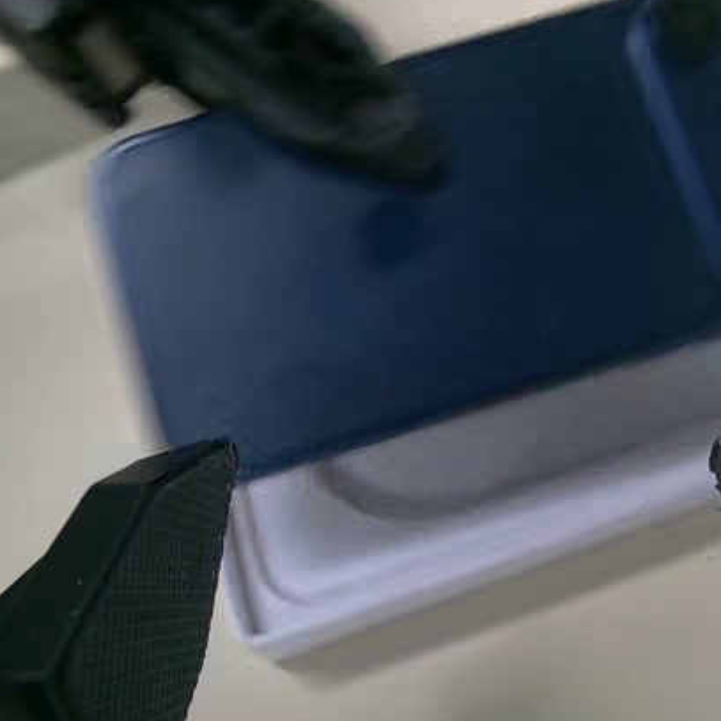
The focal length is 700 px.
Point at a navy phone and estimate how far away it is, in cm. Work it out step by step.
Position in the image: (323, 309)
Endpoints: (453, 46), (554, 382)
Apparent span = √((554 - 453)² + (382 - 46)²) = 351 px
Real span ≈ 7.7 cm
Depth = focal length × real span / apparent span = 700 × 7.7 / 351 = 15.4 cm
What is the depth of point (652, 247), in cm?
14.8
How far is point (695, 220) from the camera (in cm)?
14.9
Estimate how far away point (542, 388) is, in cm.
14.6
